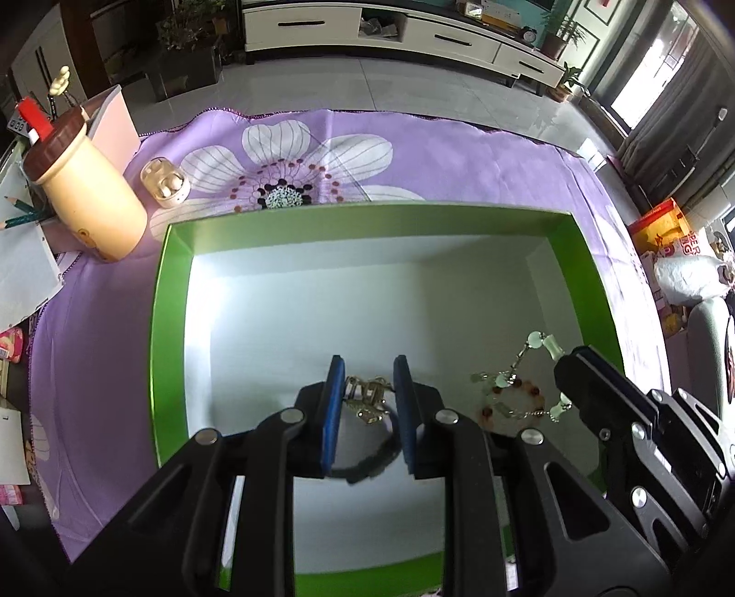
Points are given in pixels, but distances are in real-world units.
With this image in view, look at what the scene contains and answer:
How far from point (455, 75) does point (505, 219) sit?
5.692ft

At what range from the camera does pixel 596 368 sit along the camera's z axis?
0.276 feet

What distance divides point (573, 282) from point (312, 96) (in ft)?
4.08

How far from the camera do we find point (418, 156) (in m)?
0.27

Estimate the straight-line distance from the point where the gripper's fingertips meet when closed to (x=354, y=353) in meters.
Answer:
0.06

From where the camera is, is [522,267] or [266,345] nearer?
[266,345]

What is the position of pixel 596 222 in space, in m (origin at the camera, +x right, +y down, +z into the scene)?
(0.320, -0.096, 0.288)

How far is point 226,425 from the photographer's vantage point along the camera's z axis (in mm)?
153

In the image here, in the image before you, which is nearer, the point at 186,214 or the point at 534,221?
the point at 534,221

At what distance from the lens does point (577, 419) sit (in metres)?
0.17

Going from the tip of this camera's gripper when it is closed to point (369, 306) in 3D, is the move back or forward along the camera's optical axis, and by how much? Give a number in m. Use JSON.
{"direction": "forward", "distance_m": 0.067}

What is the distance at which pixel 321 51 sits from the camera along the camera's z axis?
1121mm

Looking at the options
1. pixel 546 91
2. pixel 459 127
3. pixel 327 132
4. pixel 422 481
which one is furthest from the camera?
pixel 546 91

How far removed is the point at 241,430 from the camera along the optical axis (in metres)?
0.15

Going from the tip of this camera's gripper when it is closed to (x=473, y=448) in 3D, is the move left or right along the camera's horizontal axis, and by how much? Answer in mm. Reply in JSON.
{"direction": "right", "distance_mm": 29}

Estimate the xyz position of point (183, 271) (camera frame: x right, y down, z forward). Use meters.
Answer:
(-0.108, -0.012, 0.140)

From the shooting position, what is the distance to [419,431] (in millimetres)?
74

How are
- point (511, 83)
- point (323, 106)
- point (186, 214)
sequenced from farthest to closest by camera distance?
1. point (511, 83)
2. point (323, 106)
3. point (186, 214)

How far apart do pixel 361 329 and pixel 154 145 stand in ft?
1.09

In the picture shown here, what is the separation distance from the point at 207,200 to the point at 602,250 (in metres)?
0.45

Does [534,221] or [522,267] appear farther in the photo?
[522,267]

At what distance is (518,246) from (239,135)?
0.991ft

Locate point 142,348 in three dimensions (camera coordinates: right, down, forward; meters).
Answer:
(-0.172, 0.044, 0.162)

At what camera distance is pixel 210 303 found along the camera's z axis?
179 mm

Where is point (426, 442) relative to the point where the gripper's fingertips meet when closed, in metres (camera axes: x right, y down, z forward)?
(0.017, 0.008, -0.059)

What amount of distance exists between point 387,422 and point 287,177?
0.22 metres

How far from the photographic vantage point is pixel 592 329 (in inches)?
6.27
